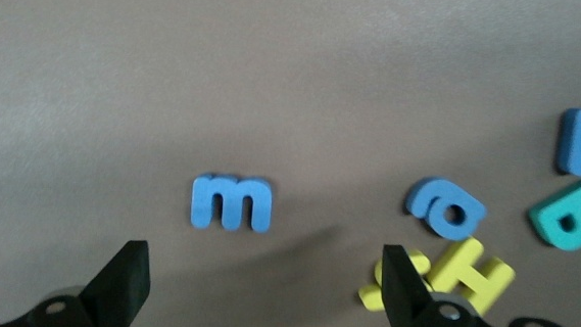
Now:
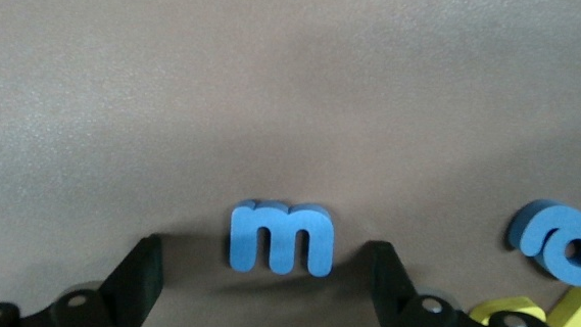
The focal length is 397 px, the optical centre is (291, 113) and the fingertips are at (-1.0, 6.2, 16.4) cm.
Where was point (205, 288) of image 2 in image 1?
[171, 242]
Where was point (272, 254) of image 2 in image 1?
[224, 214]
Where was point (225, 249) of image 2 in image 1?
[187, 210]
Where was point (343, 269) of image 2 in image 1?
[279, 227]
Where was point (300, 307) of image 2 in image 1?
[245, 256]
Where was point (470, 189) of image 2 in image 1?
[378, 168]
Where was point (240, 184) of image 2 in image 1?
[201, 160]
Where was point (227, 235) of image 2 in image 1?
[189, 199]
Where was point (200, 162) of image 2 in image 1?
[170, 144]
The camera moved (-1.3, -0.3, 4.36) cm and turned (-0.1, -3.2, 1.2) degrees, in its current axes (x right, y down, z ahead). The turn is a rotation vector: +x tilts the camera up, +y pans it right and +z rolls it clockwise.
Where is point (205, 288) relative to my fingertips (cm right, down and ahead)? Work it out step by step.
Same point in image 1: (171, 242)
Lens distortion: small
Corrected for the turn = (171, 242) rotated by (0.1, 3.2, -1.2) degrees = (198, 242)
Shift in y = 242 − 288 = -46 px
Pixels from centre = 242 − 113 = 129 px
Depth = (focal length × move down − pixels from centre × move ahead) ÷ shift = (397 × (-0.3) − 129 × 4.36) ÷ (-46) = (-119.1 − 562.44) ÷ (-46) = -681.54 ÷ (-46) = 14.8 cm
Right of the camera = (x − centre x) × depth ÷ focal length = (205 − 291) × 14.8 ÷ 397 = -3.2 cm
Down from the camera = (y − centre y) × depth ÷ focal length = (288 − 113) × 14.8 ÷ 397 = 6.5 cm
Offset = (right, down, depth) − fingertips = (-3.2, 6.5, 14.8) − (-1.0, 6.2, 16.4) = (-2.2, 0.3, -1.6) cm
Between the fingers? maybe
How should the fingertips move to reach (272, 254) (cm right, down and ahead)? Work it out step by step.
Same point in image 1: (224, 214)
Lens distortion: small
Corrected for the turn = (224, 214) rotated by (0.1, 3.2, -1.2) degrees = (249, 214)
Shift in y = 214 − 254 = -40 px
Pixels from centre = 214 − 113 = 101 px
Depth = (focal length × move down − pixels from centre × move ahead) ÷ shift = (397 × (-0.3) − 101 × 4.36) ÷ (-40) = (-119.1 − 440.36) ÷ (-40) = -559.46 ÷ (-40) = 14.0 cm
Right of the camera = (x − centre x) × depth ÷ focal length = (272 − 291) × 14.0 ÷ 397 = -0.7 cm
Down from the camera = (y − centre y) × depth ÷ focal length = (254 − 113) × 14.0 ÷ 397 = 5.0 cm
Offset = (right, down, depth) − fingertips = (-0.7, 5.0, 14.0) − (-1.0, 6.2, 16.4) = (0.3, -1.2, -2.4) cm
Between the fingers? maybe
